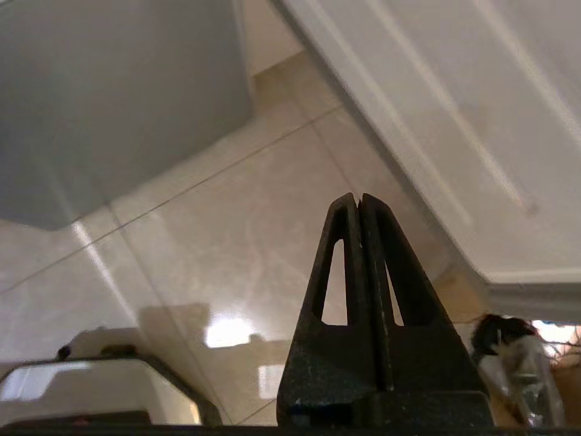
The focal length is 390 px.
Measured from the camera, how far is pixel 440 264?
1.070 meters

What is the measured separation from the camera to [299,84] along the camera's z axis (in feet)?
3.778

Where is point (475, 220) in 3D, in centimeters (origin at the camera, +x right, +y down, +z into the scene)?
(11.0, 0.1, 22.3)

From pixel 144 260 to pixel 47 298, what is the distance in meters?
0.266

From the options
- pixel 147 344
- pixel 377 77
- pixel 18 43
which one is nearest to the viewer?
pixel 377 77

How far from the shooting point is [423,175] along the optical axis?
0.251 m

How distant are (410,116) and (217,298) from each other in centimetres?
94.0

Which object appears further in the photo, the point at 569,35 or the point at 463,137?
the point at 463,137

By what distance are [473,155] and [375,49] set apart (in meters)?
0.081

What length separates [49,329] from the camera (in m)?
1.081

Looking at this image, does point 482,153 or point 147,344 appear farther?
point 147,344

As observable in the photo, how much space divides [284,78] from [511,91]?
1.071 m

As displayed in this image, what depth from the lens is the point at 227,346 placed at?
1.069 meters

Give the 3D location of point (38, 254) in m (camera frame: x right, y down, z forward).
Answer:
(-0.668, 0.097, 1.104)

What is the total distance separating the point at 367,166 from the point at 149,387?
2.519 feet

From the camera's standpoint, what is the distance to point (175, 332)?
107.5cm

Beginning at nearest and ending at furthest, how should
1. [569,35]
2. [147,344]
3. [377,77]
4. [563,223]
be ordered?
[569,35]
[563,223]
[377,77]
[147,344]

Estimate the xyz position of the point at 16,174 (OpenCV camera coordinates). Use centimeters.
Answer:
(-50.0, -8.1, 76.4)

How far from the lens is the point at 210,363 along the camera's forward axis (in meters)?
1.066

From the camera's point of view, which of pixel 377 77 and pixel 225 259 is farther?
pixel 225 259

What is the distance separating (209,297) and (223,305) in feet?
0.142

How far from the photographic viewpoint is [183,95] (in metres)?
0.827

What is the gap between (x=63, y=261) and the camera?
1.102 m
